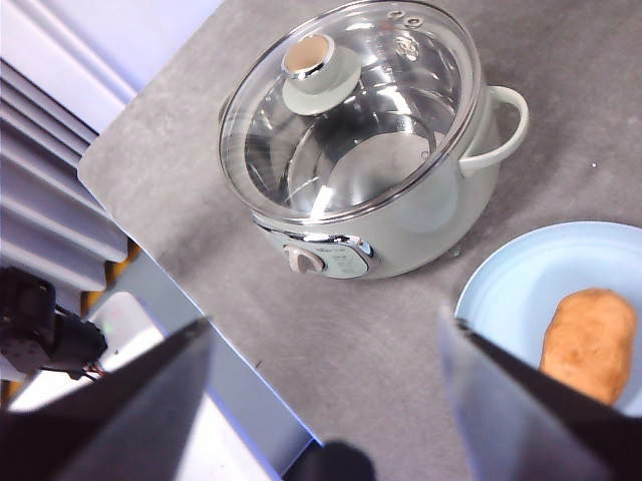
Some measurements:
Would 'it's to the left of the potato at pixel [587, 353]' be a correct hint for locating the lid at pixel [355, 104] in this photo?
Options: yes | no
yes
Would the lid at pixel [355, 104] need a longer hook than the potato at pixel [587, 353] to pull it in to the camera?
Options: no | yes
yes
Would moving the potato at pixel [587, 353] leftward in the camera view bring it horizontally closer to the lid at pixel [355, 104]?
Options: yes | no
yes
